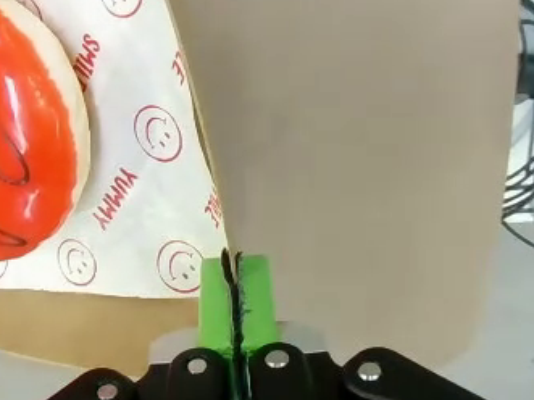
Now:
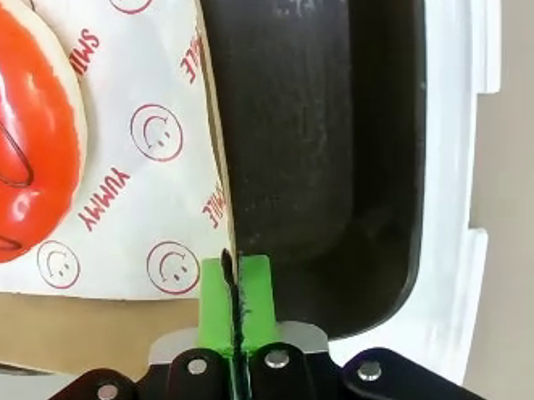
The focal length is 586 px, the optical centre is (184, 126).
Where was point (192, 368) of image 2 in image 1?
on the gripper
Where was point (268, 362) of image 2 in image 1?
on the gripper
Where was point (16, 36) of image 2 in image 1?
moved
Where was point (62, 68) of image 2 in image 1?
moved
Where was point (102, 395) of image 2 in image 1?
on the gripper
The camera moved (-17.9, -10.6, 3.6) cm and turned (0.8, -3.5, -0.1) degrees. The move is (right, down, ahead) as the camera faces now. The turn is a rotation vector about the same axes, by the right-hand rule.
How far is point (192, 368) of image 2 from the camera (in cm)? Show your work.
In image 1: it moves with the camera, so can't triangulate
Depth by eye ≈ 10.3 cm
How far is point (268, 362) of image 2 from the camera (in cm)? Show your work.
In image 1: it moves with the camera, so can't triangulate
Depth by eye ≈ 10.2 cm
